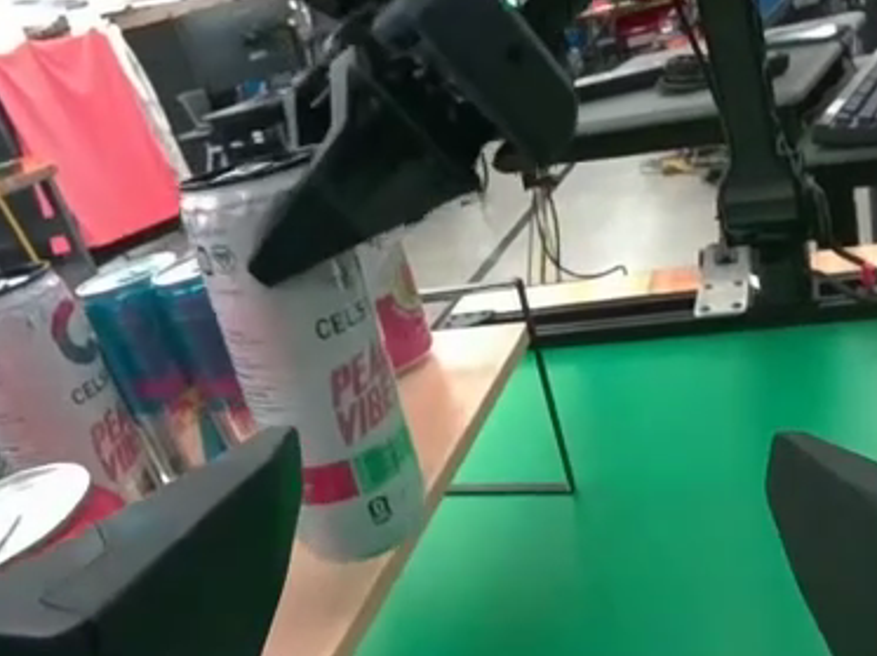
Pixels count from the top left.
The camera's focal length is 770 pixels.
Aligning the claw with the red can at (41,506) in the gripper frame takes 127 mm left and 60 mm down.
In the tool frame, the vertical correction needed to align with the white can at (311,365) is 52 mm down.
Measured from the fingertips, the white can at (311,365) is 181 mm away.
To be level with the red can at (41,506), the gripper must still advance 80 mm.
